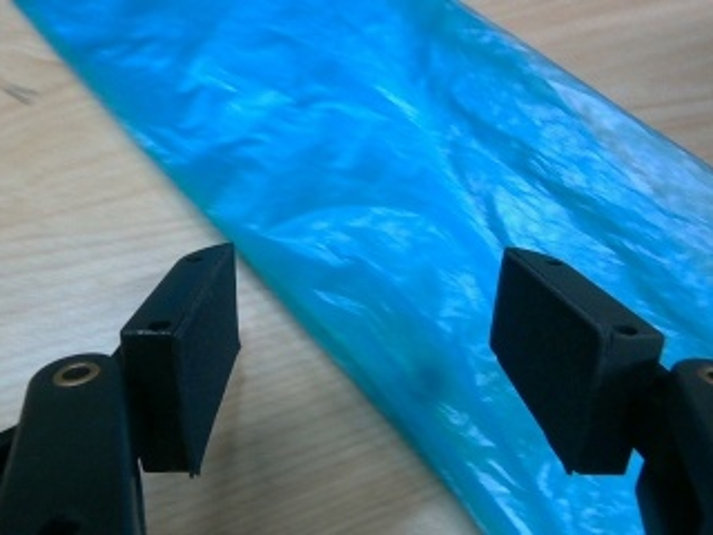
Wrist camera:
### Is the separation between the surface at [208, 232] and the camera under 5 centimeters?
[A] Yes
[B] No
B

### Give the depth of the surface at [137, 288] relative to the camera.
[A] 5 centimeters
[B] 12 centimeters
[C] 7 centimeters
B

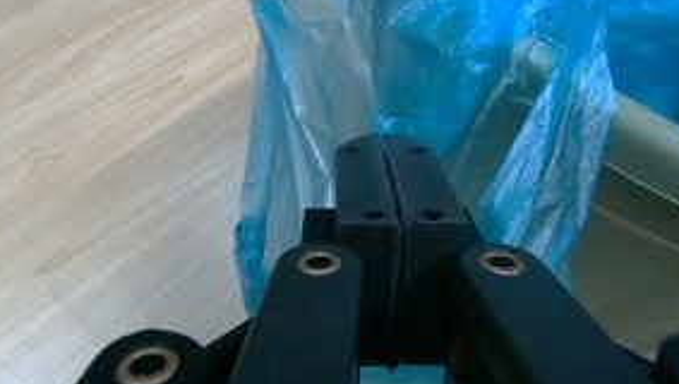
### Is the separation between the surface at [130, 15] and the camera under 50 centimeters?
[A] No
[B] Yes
B

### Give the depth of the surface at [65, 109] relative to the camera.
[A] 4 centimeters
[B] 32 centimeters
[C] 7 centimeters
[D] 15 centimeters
B

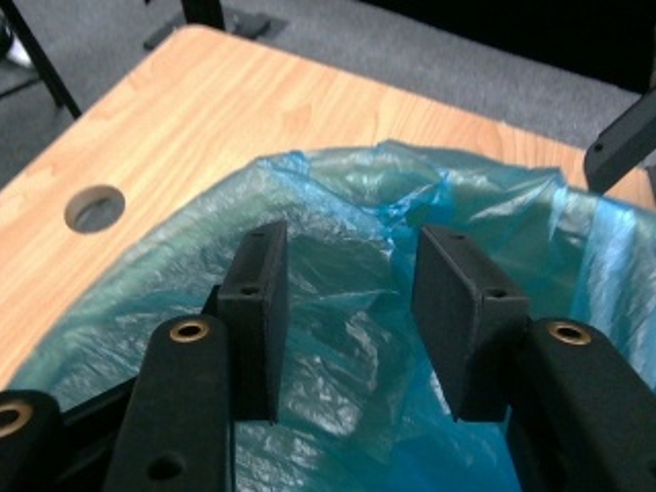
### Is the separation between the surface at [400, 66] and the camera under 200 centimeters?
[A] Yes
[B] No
A

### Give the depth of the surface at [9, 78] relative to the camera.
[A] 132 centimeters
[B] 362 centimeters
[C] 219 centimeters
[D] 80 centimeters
A

